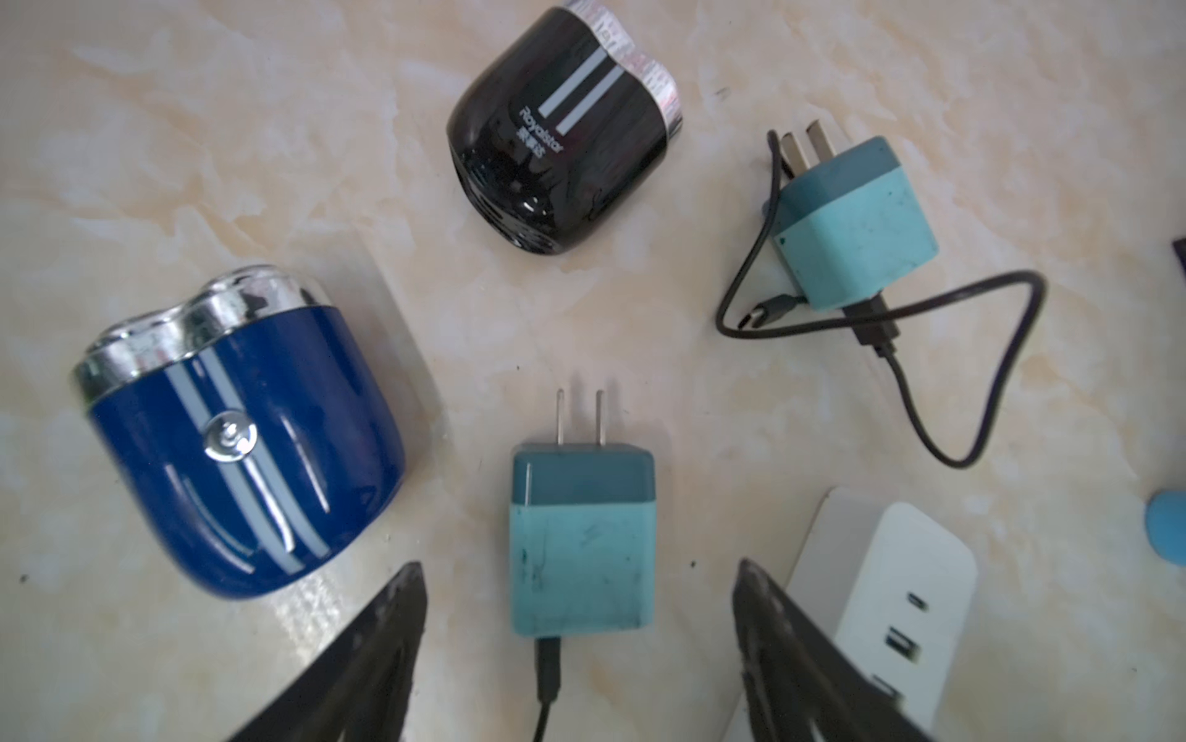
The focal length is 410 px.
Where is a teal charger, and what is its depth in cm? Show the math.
Pixel: (580, 552)
Opposite edges: (509, 513), (655, 515)
Apparent size = √((655 - 509)² + (515 - 513)²) = 146 px
Physical size ≈ 4.0 cm
Depth = focal length · physical size / apparent size = 410 · 4.0 / 146 = 11.2 cm
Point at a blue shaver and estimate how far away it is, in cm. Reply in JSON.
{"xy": [238, 436], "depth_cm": 9.3}
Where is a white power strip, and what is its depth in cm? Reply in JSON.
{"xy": [899, 577], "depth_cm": 12.9}
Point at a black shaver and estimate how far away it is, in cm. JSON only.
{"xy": [565, 134], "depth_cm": 11.8}
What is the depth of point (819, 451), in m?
0.156
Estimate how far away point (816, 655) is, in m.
0.070
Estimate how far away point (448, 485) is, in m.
0.130
